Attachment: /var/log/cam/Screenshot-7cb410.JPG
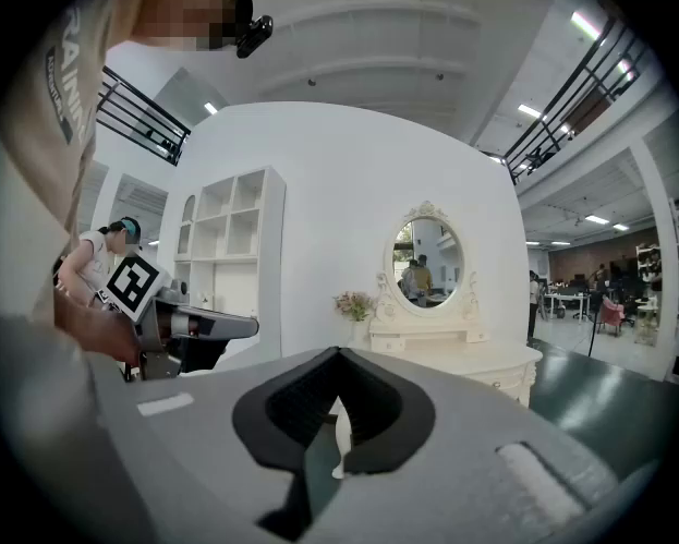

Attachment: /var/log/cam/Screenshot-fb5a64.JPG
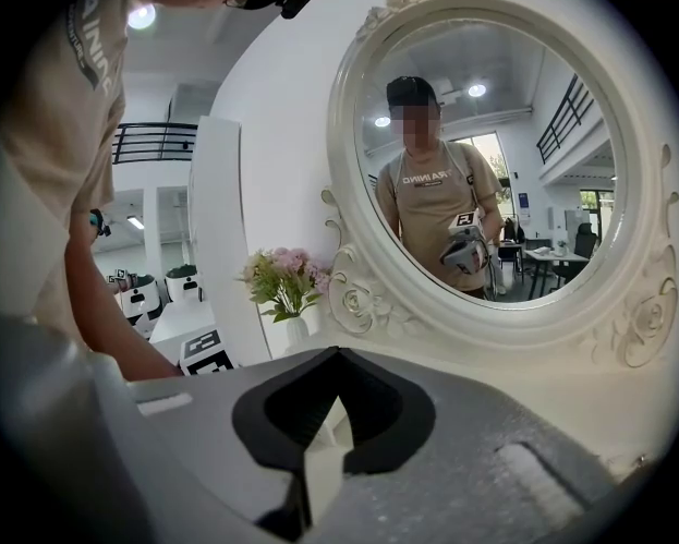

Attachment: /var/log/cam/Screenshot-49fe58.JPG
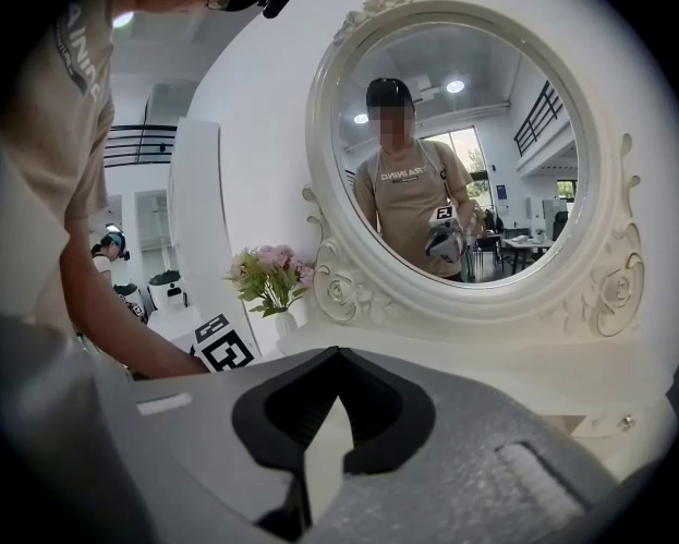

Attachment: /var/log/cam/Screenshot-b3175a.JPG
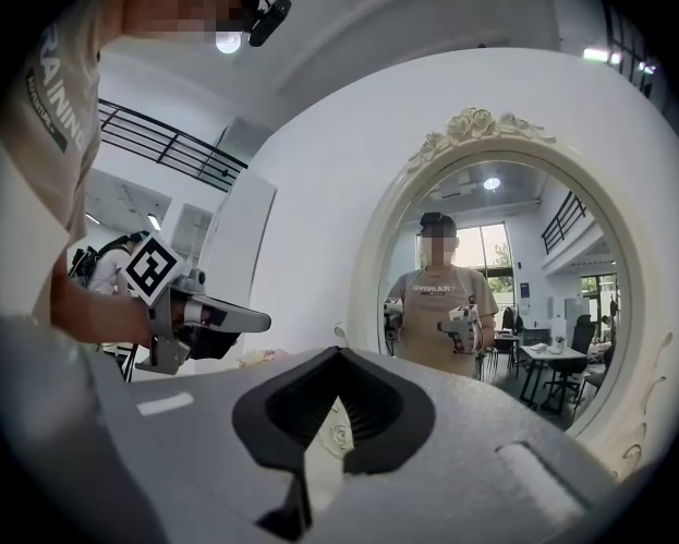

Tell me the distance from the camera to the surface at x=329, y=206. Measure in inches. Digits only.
20.5
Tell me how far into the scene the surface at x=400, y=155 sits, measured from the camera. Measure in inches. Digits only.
14.5
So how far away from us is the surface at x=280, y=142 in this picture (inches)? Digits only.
54.3
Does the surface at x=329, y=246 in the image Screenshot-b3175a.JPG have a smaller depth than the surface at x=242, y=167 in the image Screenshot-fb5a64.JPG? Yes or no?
Yes.
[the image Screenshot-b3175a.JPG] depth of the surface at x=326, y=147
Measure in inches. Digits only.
25.9
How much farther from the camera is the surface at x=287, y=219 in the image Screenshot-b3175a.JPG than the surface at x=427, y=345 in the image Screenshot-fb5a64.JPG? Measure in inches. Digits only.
18.9
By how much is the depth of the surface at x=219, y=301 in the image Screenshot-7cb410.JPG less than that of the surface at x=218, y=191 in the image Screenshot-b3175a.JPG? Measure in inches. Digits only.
49.4
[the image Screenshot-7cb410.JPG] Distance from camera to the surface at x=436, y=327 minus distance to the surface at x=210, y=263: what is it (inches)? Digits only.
-12.1
